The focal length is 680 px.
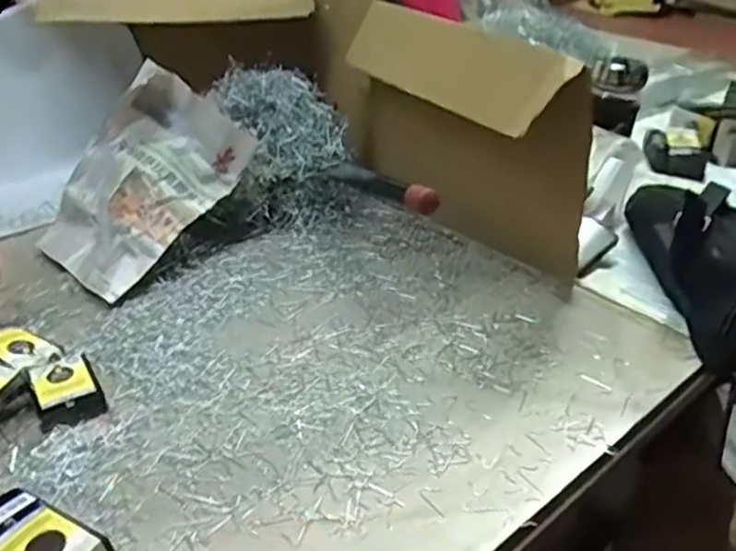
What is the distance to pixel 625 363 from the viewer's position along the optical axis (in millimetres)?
663

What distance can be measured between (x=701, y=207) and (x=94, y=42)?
80.9cm

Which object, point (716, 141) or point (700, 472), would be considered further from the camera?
point (716, 141)

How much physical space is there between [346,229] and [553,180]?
271mm

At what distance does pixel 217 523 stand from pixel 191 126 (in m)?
0.505

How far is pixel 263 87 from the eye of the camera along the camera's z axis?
0.875 metres

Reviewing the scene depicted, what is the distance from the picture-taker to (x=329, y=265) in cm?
81.3

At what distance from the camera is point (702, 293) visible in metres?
0.697

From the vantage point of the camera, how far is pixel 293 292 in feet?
2.511

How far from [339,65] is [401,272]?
1.041 ft

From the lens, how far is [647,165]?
107.1 cm

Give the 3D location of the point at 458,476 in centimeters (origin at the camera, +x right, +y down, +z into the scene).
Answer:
(7.2, 16.0, 54.0)

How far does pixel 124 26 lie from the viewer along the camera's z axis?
3.164 ft

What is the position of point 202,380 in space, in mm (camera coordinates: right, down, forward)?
(-154, 98, 634)

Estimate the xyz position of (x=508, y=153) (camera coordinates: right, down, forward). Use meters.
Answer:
(0.166, -0.144, 0.801)

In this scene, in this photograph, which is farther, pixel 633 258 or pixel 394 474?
pixel 633 258

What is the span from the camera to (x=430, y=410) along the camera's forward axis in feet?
1.981

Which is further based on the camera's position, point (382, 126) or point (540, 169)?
point (382, 126)

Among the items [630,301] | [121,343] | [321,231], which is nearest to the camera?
[121,343]

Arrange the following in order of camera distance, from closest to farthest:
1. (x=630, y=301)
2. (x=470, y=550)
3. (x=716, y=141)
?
1. (x=470, y=550)
2. (x=630, y=301)
3. (x=716, y=141)

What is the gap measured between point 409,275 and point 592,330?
0.693 ft

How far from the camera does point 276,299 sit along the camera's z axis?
2.479 ft

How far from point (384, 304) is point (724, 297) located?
1.157 ft
